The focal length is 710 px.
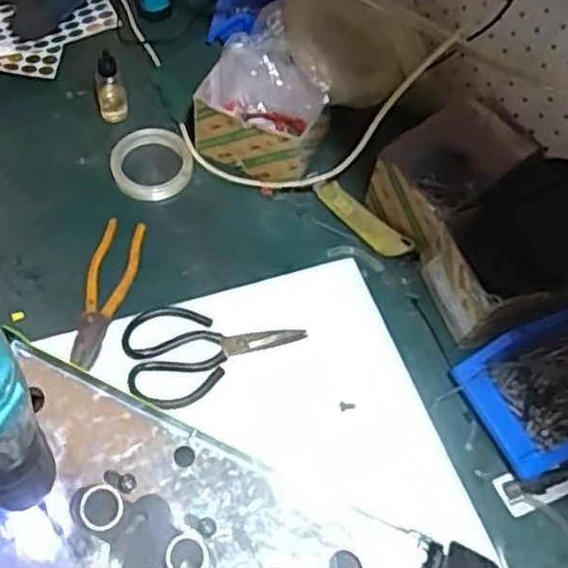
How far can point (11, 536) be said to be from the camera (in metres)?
0.424

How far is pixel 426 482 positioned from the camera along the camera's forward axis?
2.335ft

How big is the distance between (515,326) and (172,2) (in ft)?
2.073

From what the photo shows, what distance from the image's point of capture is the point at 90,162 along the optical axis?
0.862 m

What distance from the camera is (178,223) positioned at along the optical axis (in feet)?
2.715

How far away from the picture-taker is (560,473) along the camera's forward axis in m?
0.718

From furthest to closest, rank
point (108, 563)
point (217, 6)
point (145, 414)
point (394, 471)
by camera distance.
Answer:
point (217, 6) > point (394, 471) > point (145, 414) > point (108, 563)

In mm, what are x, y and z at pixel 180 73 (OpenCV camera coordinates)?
(-139, -282, 930)

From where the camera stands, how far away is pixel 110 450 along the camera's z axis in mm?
455

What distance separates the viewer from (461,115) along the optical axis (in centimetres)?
83.8

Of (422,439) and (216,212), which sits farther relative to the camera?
(216,212)

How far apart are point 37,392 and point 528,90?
596 mm

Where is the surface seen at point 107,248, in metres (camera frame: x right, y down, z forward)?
(-0.202, -0.040, 0.791)

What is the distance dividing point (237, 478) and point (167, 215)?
0.442 m

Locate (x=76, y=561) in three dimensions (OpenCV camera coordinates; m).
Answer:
(-0.123, 0.162, 0.420)

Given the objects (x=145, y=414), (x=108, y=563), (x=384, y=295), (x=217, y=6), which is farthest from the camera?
(x=217, y=6)

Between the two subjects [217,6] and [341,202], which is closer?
[341,202]

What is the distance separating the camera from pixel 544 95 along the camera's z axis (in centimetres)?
77.3

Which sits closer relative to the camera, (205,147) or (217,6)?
(205,147)

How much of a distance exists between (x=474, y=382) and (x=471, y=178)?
0.910 feet

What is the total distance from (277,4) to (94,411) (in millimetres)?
530

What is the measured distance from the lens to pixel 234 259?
31.86 inches

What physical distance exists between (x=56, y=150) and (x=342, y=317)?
15.93 inches
